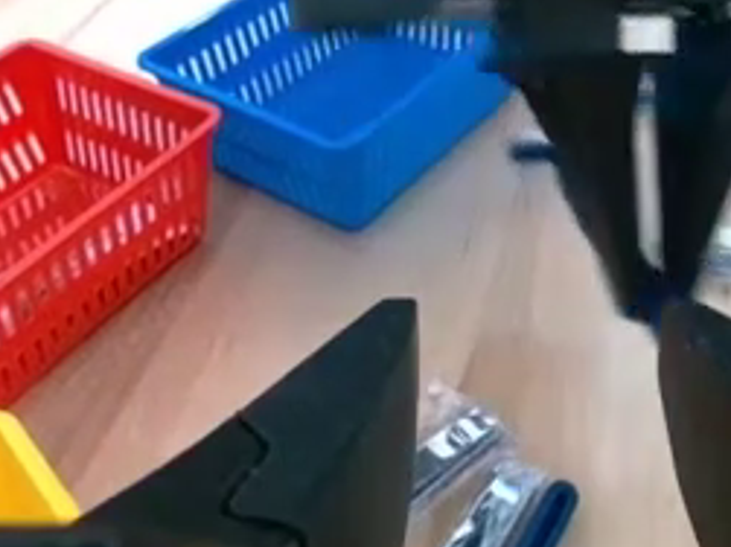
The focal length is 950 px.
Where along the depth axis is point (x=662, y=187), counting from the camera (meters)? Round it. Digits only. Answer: 0.24
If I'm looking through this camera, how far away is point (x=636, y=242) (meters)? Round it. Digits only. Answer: 0.24
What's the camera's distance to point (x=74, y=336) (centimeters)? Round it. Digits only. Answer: 34
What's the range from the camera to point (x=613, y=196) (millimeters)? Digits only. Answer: 230
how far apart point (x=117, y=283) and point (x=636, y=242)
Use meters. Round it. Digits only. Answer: 0.19
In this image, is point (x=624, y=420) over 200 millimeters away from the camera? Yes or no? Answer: Yes.
